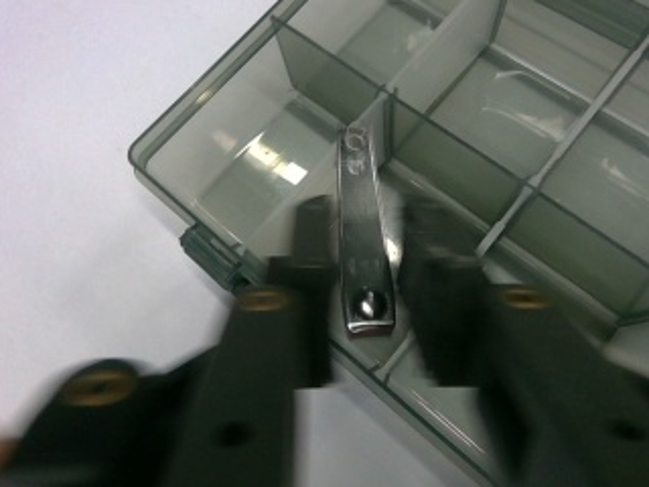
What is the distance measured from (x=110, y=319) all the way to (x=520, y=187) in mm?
144

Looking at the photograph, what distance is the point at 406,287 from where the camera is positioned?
8.7 centimetres

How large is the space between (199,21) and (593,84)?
0.539 feet

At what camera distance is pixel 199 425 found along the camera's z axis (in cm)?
4.9

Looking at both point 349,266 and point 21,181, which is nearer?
point 349,266

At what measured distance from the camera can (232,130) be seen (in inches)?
6.26

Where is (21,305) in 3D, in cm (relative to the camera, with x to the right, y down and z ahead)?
(-11.4, 2.3, 16.8)

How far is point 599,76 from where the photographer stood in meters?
0.161

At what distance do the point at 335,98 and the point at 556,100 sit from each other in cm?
8.3

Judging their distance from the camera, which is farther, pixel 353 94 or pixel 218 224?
pixel 218 224

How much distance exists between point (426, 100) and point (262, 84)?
2.33 inches

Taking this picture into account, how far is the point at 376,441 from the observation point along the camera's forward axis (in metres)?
0.139

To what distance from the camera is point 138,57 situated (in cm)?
19.5

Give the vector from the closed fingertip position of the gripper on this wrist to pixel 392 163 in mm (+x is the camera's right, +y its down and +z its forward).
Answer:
(14, -36, 50)

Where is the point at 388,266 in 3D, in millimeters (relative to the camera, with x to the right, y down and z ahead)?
(14, 5, 95)

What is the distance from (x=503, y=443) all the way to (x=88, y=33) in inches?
9.12

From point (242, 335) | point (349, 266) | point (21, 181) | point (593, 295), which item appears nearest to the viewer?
point (242, 335)

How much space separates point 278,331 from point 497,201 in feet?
0.310

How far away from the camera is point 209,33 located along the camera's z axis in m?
0.194

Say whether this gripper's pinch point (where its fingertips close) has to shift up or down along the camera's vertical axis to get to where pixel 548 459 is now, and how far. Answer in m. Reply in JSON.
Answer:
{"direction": "down", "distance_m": 0.018}

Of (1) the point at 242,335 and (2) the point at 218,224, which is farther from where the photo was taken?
(2) the point at 218,224

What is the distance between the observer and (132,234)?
17.0 cm

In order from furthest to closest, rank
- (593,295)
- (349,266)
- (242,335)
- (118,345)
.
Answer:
(118,345)
(593,295)
(349,266)
(242,335)

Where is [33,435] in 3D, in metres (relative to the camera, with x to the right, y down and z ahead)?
(-0.034, 0.022, 0.051)

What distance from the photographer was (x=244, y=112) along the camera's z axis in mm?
157

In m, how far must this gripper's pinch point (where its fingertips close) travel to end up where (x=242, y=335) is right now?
0.054

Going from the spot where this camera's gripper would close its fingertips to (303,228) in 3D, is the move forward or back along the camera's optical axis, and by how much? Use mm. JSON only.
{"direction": "back", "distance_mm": 23}
